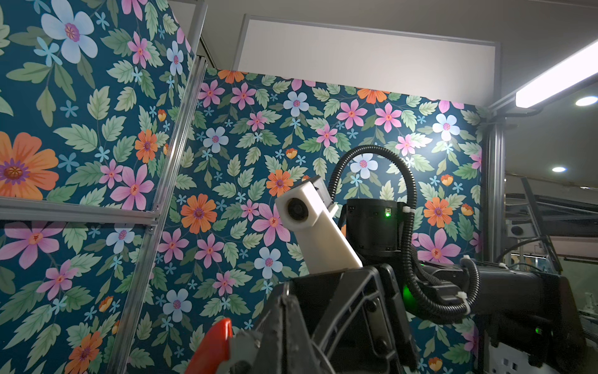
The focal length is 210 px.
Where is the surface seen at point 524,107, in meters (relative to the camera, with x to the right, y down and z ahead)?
(0.624, -0.202, 0.552)

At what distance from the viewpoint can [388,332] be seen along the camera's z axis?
0.136 meters

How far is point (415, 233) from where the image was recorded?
0.631 meters

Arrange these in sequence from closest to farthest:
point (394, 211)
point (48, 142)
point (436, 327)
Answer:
point (394, 211)
point (48, 142)
point (436, 327)

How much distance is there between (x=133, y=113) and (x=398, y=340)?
2.128ft

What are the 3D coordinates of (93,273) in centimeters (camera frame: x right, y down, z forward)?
(-45.8, 18.7, 48.9)

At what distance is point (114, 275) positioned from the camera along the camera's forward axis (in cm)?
54.7

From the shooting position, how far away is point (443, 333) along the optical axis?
0.595 m

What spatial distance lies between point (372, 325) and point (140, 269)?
0.706 metres

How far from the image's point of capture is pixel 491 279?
280 millimetres

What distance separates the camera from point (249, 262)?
637 mm

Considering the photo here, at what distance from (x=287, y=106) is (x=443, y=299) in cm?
63.5

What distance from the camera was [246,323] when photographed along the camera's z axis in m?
0.610

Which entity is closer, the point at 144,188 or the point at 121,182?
the point at 121,182

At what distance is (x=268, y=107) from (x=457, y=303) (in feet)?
2.167

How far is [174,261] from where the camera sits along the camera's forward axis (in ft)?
2.113

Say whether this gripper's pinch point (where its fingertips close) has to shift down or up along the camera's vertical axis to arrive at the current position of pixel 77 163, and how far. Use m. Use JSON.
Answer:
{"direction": "up", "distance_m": 0.096}

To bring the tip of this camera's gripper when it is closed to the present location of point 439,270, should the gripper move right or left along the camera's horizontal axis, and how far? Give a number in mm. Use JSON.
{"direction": "right", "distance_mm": 191}

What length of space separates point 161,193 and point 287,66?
23.35 inches

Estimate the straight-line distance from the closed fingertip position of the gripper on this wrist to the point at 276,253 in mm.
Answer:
560

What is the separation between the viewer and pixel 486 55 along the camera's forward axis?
28.25 inches

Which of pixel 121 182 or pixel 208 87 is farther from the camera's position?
pixel 208 87

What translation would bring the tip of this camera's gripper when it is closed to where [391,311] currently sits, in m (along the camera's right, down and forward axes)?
(0.071, 0.030, 0.050)

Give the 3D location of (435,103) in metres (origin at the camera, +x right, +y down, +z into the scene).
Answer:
(0.482, -0.261, 0.686)

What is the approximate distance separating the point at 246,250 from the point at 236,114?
422mm

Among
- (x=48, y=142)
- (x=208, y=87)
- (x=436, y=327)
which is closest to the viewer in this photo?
(x=48, y=142)

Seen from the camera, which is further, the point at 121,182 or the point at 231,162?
the point at 231,162
